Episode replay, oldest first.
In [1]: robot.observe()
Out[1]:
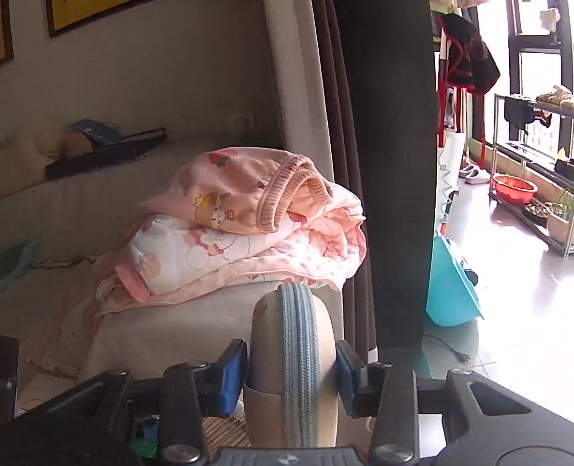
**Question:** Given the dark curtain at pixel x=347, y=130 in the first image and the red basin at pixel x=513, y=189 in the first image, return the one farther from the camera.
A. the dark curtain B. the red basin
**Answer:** B

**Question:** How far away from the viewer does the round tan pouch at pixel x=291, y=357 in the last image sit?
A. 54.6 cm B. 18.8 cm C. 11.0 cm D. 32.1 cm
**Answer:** C

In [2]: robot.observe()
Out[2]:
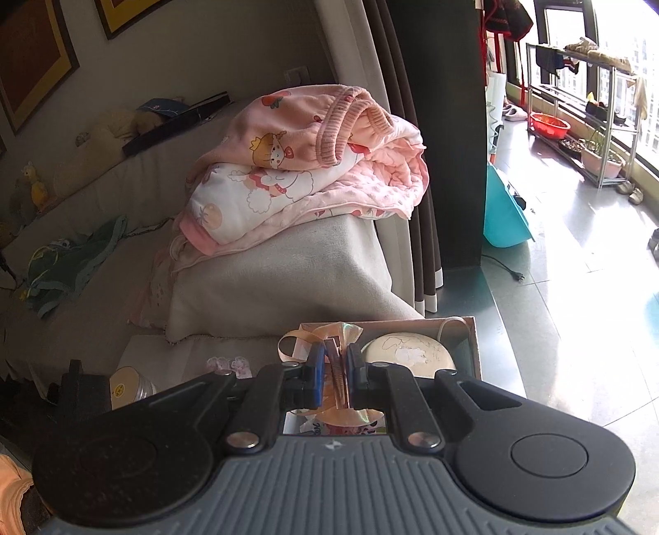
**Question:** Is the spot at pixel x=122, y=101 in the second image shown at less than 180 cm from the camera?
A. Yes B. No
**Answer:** A

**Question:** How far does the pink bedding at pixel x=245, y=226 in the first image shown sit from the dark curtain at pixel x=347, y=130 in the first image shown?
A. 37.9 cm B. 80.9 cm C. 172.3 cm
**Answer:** A

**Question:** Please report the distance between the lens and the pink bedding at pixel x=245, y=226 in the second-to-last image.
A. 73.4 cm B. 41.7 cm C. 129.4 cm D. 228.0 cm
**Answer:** B

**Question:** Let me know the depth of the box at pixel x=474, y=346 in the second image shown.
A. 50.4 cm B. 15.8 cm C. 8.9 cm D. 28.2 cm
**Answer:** D

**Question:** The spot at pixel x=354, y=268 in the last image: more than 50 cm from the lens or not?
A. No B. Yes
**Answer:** A

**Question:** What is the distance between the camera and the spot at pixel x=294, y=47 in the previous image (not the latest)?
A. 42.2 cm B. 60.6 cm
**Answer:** B

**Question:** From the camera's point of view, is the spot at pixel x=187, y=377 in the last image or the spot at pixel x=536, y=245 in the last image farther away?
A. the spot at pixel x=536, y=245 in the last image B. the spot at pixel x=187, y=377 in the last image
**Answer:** A

